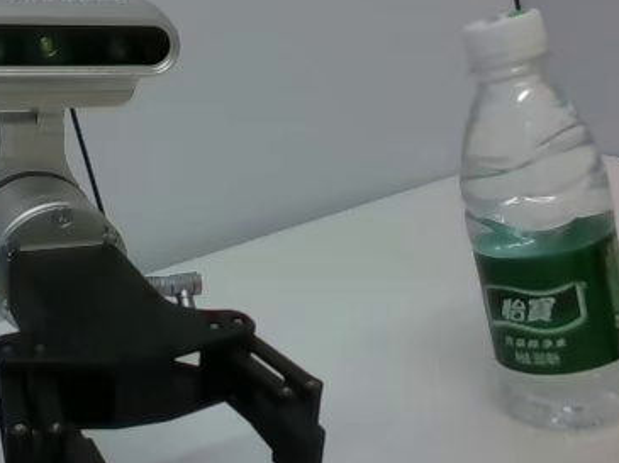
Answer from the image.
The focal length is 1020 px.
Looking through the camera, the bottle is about 42 cm away.
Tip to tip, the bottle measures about 18 cm.
